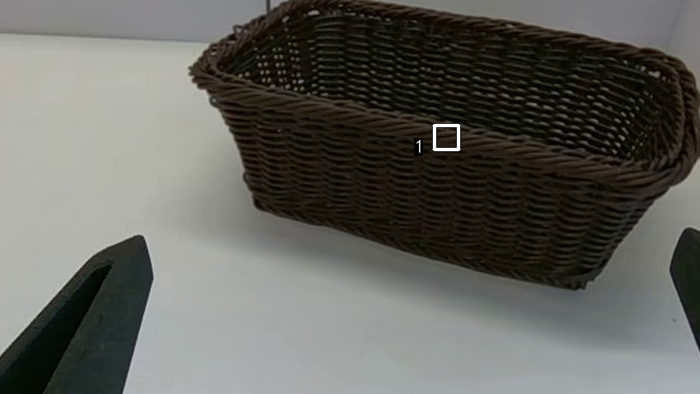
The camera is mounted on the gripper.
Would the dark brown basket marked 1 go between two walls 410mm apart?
yep
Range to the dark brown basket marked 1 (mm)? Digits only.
350
